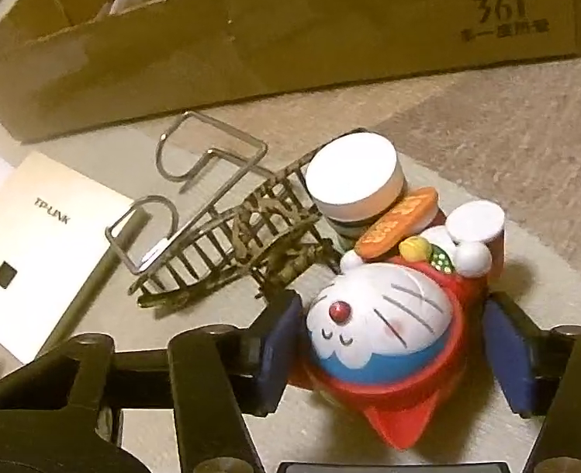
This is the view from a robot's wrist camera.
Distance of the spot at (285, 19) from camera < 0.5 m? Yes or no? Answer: Yes.
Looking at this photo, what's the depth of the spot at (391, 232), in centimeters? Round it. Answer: It's roughly 15 cm from the lens.
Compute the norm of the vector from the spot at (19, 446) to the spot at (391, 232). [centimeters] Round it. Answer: roughly 11 cm
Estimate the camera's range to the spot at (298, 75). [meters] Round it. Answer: Around 0.26 m.
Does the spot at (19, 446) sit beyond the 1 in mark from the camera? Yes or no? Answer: Yes.
